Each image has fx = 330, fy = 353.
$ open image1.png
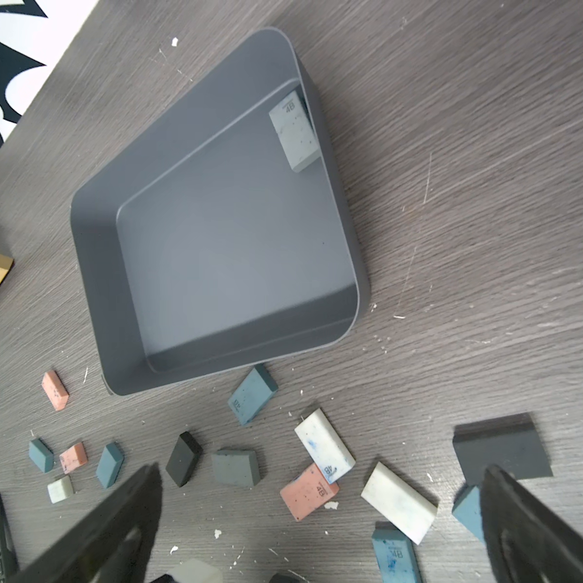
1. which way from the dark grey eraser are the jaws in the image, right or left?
left
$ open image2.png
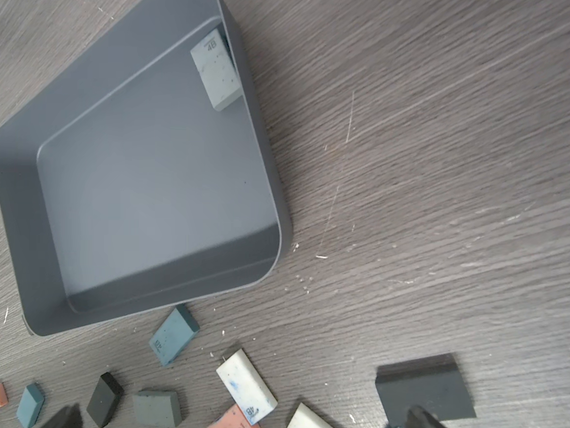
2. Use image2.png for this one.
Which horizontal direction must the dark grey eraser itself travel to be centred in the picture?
left
